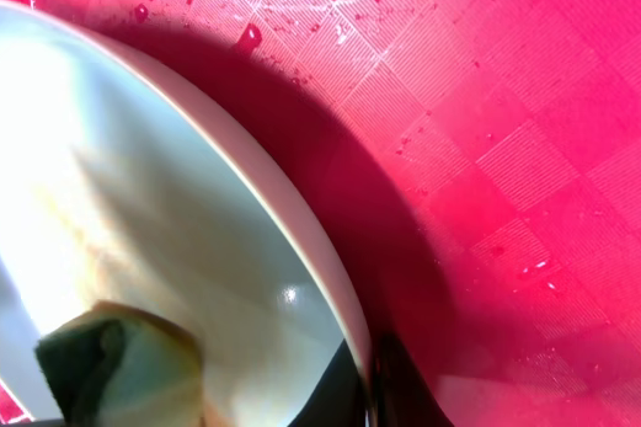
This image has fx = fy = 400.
pointing at the red tray seen at (535, 267): required horizontal and vertical move
Answer in centimetres.
Slide 3.1 centimetres to the right and 3.0 centimetres up.
